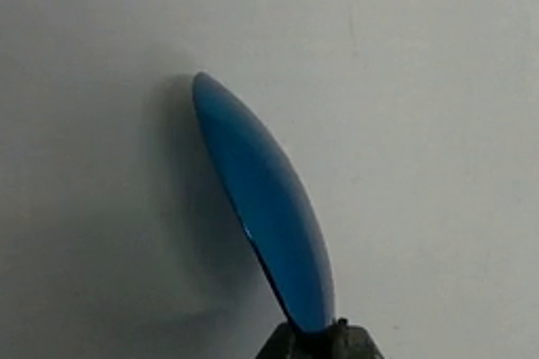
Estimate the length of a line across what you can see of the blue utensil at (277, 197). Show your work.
Physical size ≈ 1.2 cm
Opposite edges: (237, 216), (300, 187)
Size in pixels = √((300 - 237)² + (216 - 187)²) = 69 px
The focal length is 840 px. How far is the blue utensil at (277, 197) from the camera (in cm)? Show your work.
Distance = focal length · physical size / size in pixels = 840 · 1.2 / 69 = 14.6 cm
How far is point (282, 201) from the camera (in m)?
0.137
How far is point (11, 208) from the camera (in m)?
0.126
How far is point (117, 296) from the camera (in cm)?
14.0
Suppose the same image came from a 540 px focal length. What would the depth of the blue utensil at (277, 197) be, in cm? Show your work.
Distance = focal length · physical size / size in pixels = 540 · 1.2 / 69 = 9.4 cm
